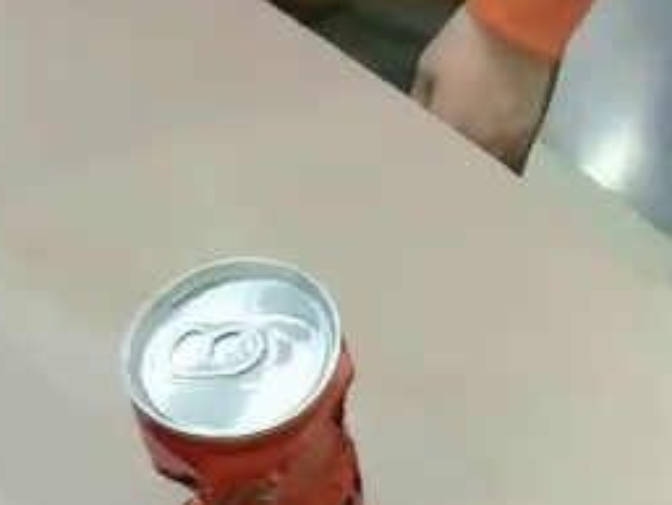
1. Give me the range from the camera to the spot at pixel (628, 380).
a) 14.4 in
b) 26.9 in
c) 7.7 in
a) 14.4 in
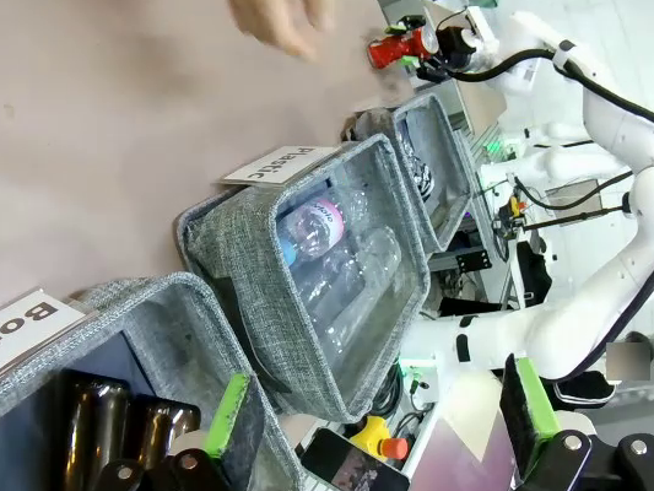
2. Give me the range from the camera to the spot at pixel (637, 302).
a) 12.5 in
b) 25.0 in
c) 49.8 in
b) 25.0 in
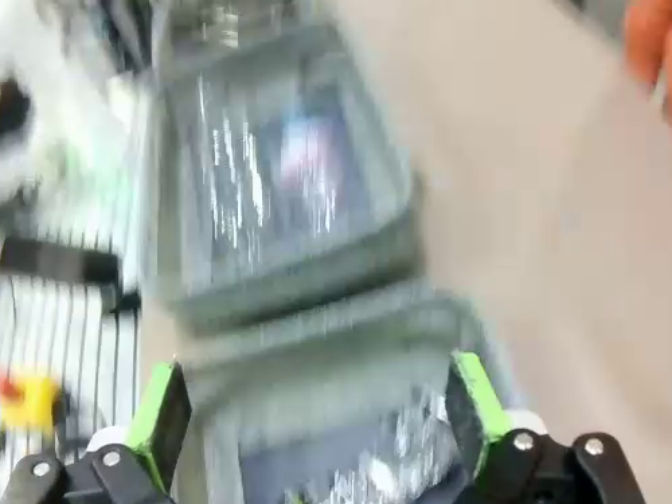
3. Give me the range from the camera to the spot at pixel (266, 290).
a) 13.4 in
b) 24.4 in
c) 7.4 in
a) 13.4 in
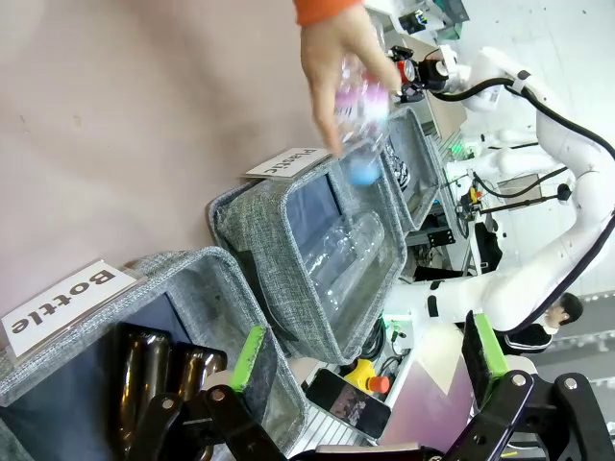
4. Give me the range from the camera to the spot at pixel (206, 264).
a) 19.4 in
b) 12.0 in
b) 12.0 in
